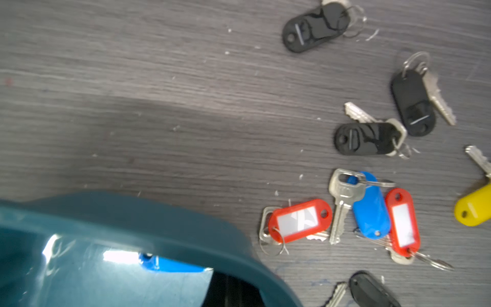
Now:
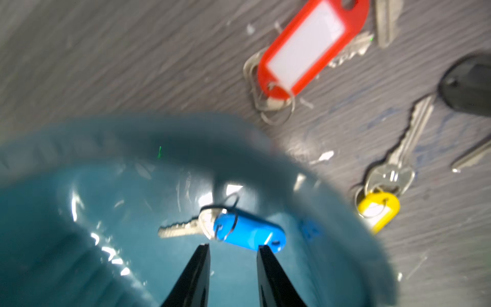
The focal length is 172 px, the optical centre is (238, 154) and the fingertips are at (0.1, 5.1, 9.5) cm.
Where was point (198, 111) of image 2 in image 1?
[223, 213]
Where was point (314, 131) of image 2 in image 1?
[283, 269]
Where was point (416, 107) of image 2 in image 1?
[337, 286]
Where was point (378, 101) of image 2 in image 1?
[321, 271]
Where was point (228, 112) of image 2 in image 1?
[240, 226]
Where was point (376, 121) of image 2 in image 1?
[317, 283]
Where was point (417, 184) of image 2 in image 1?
out of view
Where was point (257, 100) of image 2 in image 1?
[261, 230]
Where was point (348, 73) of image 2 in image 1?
[312, 246]
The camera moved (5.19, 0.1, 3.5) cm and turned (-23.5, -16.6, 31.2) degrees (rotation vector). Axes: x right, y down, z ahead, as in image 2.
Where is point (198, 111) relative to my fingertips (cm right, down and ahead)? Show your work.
Same point in image 1: (223, 213)
Lens distortion: small
With the camera's turn undone = (223, 213) rotated by (23.5, 16.6, -31.2) degrees = (285, 130)
Parallax in x = 285 - 198 = 87 px
Pixels from centre = 285 - 238 = 47 px
Depth = (focal length * move right - pixels from centre * move ahead) / parallax = (172 * 5.19 - 47 * 3.5) / 87 = (892.68 - 164.5) / 87 = 728.18 / 87 = 8.4 cm
Right of the camera ~ -1.9 cm
Down from the camera ~ -1.9 cm
From the fingertips = (right, down, depth) - fingertips = (-1.9, -1.9, 8.4) - (0.1, 5.1, 9.5) = (-2.0, -7.0, -1.1) cm
Between the fingers? no
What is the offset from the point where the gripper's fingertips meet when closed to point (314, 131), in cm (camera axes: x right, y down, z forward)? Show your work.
Same point in image 1: (283, 269)
Lens distortion: small
With the camera's turn undone = (283, 269) rotated by (23.5, 16.6, -31.2) degrees = (368, 146)
Parallax in x = 368 - 314 = 54 px
Pixels from centre = 368 - 238 = 130 px
Depth = (focal length * move right - pixels from centre * move ahead) / parallax = (172 * 5.19 - 130 * 3.5) / 54 = (892.68 - 455) / 54 = 437.68 / 54 = 8.1 cm
Right of the camera = (x - centre x) * depth / focal length = (314 - 238) * 8.1 / 172 = 3.6 cm
Down from the camera = (y - centre y) * depth / focal length = (131 - 154) * 8.1 / 172 = -1.1 cm
From the fingertips = (right, down, depth) - fingertips = (3.6, -1.1, 8.1) - (0.1, 5.1, 9.5) = (3.5, -6.2, -1.4) cm
Between the fingers? no
